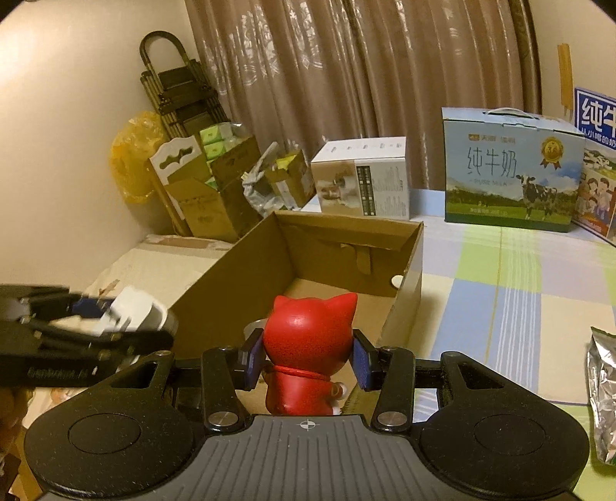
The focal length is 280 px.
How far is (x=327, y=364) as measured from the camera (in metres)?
0.117

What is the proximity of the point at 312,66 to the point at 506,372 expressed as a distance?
1541 millimetres

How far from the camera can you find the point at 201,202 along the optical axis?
3.693ft

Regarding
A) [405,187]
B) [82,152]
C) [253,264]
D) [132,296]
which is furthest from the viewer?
[82,152]

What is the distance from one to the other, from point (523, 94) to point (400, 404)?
1434mm

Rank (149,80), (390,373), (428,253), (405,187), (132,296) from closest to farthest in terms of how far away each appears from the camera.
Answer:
(390,373)
(132,296)
(428,253)
(405,187)
(149,80)

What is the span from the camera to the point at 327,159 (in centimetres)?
51.6

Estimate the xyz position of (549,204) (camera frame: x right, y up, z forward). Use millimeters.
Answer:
(437, 111, 372)

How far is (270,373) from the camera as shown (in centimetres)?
12.0

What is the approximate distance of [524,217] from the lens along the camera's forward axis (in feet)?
1.361

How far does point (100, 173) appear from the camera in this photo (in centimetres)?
119.0

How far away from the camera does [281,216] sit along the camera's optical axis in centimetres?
39.7

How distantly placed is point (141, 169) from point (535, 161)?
1.511m

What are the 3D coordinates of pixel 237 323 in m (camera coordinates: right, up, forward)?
(-0.094, -0.077, 0.370)

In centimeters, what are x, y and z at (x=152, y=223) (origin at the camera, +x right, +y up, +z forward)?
(-92.9, 25.3, 152.2)

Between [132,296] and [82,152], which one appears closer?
[132,296]

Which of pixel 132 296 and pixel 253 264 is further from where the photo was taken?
pixel 253 264

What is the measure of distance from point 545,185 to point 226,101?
186.5cm

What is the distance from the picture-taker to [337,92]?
131.1 cm

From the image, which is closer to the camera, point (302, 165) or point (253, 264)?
point (253, 264)

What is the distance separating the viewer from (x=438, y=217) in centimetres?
51.9

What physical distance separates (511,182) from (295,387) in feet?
1.613

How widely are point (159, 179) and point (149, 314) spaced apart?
1.276 metres
